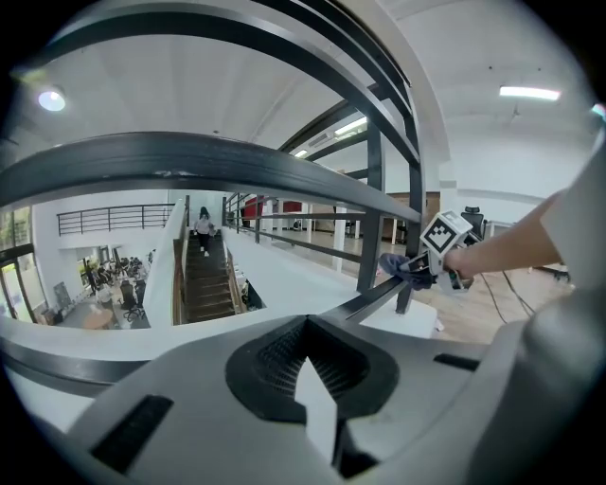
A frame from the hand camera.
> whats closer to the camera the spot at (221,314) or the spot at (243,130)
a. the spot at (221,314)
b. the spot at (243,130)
a. the spot at (221,314)
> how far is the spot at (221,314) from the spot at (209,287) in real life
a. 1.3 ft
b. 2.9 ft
b. 2.9 ft
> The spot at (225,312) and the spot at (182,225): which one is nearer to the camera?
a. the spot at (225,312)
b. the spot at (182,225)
a. the spot at (225,312)
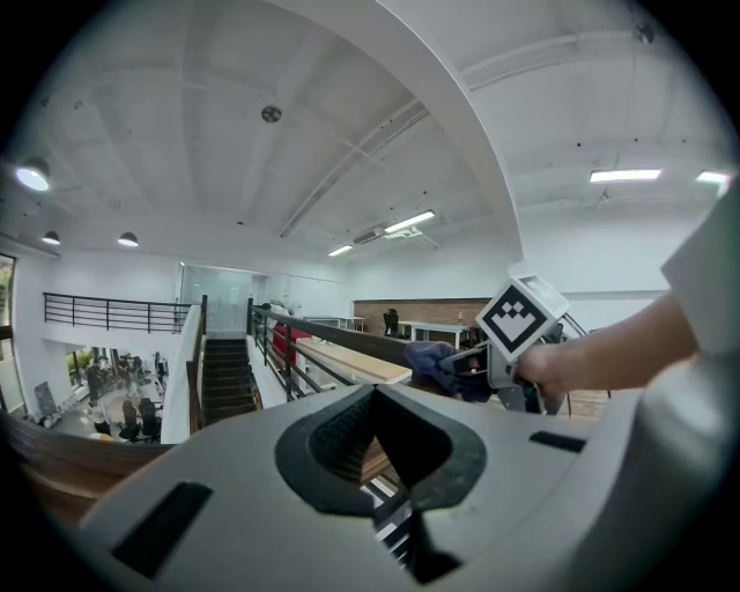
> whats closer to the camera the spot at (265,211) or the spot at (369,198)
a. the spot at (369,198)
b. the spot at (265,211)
a. the spot at (369,198)
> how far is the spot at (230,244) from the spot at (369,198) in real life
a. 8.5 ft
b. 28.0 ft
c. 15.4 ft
c. 15.4 ft
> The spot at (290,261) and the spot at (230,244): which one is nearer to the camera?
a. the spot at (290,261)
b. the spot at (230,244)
b. the spot at (230,244)
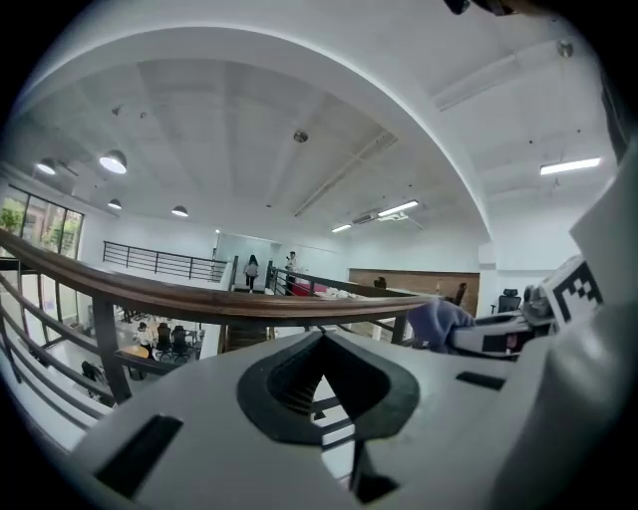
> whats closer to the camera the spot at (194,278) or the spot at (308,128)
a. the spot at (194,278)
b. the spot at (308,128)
b. the spot at (308,128)
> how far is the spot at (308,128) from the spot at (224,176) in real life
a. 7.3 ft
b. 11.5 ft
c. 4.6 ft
b. 11.5 ft
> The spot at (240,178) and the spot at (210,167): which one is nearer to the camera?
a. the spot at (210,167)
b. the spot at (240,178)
a. the spot at (210,167)
